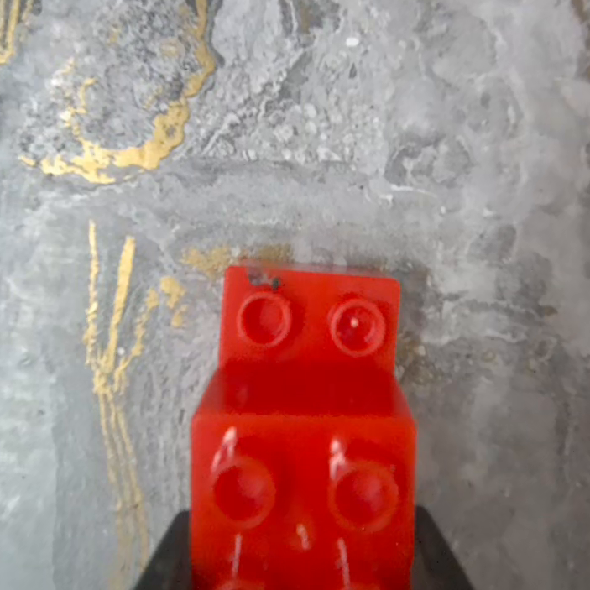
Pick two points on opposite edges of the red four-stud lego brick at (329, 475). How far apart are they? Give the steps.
Real size ≈ 3.2 cm
Edges: (191, 473), (414, 477)
Size in the image = √((414 − 191)² + (477 − 473)²) = 223 px
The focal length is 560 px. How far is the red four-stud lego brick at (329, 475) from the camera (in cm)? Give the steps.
Depth = focal length × real size / size in the image = 560 × 3.2 / 223 = 8.0 cm
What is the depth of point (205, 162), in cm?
11.6
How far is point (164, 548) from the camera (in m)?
0.083
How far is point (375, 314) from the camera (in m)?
0.100
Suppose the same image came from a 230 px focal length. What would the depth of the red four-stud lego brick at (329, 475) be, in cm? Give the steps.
Depth = focal length × real size / size in the image = 230 × 3.2 / 223 = 3.3 cm
